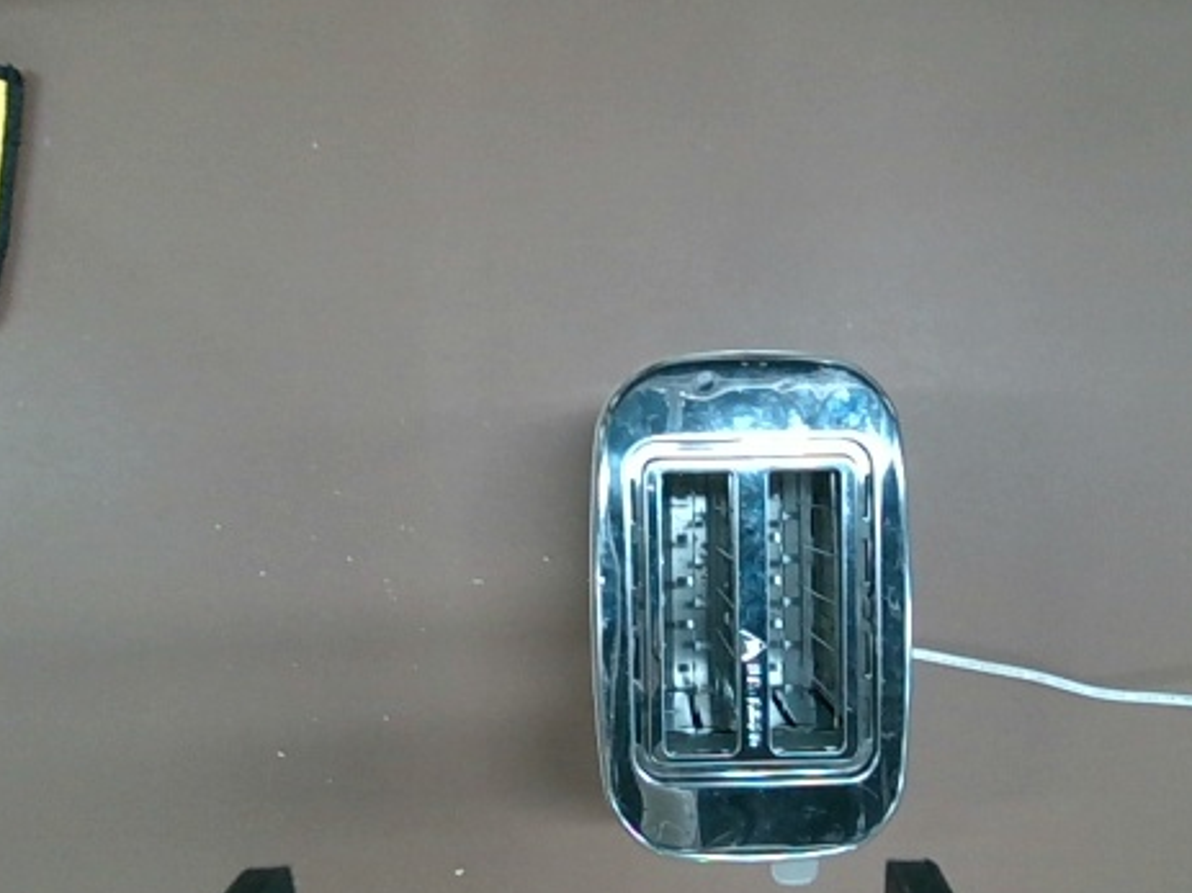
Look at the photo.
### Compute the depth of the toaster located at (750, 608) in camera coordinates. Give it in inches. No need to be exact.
19 in

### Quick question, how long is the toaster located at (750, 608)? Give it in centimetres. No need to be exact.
24 cm

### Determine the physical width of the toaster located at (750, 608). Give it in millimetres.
153 mm

